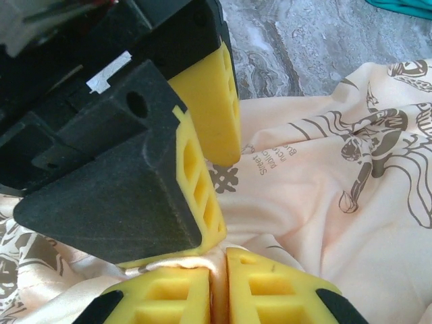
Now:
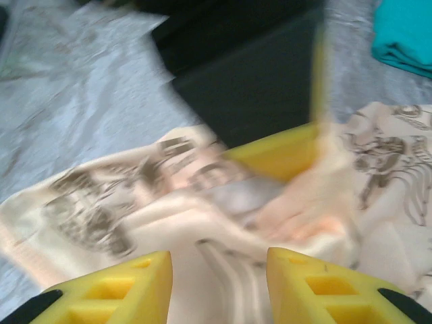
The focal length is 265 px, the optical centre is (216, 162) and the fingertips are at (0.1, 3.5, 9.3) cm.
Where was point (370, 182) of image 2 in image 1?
[361, 174]
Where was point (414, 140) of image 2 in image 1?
[417, 109]
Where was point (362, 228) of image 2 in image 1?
[352, 240]
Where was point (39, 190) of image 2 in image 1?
out of view
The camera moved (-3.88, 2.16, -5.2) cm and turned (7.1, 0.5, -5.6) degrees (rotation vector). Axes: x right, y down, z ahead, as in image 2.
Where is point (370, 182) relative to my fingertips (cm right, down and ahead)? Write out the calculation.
Same point in image 1: (361, 174)
Lens distortion: small
Without the rotation = (361, 174) rotated by (-7.1, -0.5, 5.6) degrees = (357, 221)
Disparity in y = 221 − 182 = 39 px
Pixels from centre = 221 − 162 = 59 px
Depth = (focal length × move down − pixels from centre × move ahead) / disparity = (265 × 2.16 − 59 × (-5.2)) / 39 = (572.4 − (-306.8)) / 39 = 879.2 / 39 = 22.5 cm
Right of the camera = (x − centre x) × depth / focal length = (370 − 216) × 22.5 / 265 = 13.1 cm
Down from the camera = (y − centre y) × depth / focal length = (182 − 162) × 22.5 / 265 = 1.7 cm
From the fingertips = (right, down, depth) − fingertips = (13.1, 1.7, 22.5) − (0.1, 3.5, 9.3) = (13.0, -1.8, 13.2) cm
Is that point where the fingertips would close? no
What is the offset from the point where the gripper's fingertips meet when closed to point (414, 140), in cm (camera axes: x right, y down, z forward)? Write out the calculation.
Same point in image 1: (417, 109)
Lens distortion: small
Without the rotation = (417, 109) rotated by (-7.1, -0.5, 5.6) degrees = (413, 162)
Disparity in y = 162 − 140 = 22 px
Pixels from centre = 162 − 162 = 0 px
Depth = (focal length × move down − pixels from centre × move ahead) / disparity = (265 × 2.16 − 0 × (-5.2)) / 22 = (572.4 − 0) / 22 = 572.4 / 22 = 26.0 cm
Right of the camera ≈ 19.7 cm
Down from the camera ≈ -2.2 cm
From the fingertips = (right, down, depth) − fingertips = (19.7, -2.2, 26.0) − (0.1, 3.5, 9.3) = (19.6, -5.7, 16.7) cm
Is that point where the fingertips would close? no
